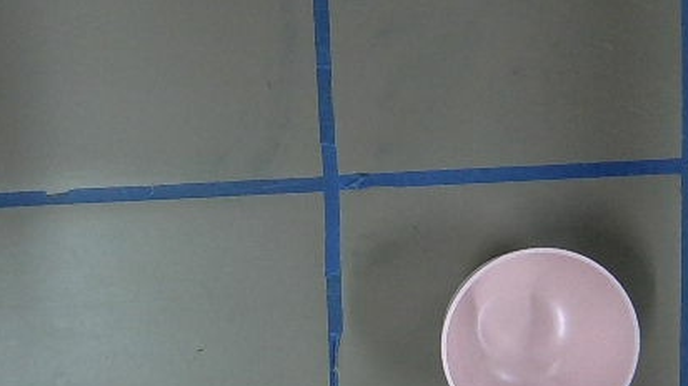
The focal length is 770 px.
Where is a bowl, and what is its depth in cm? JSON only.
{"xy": [540, 331], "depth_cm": 52.5}
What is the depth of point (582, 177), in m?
0.516
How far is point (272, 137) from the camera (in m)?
0.512
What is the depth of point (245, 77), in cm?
50.7
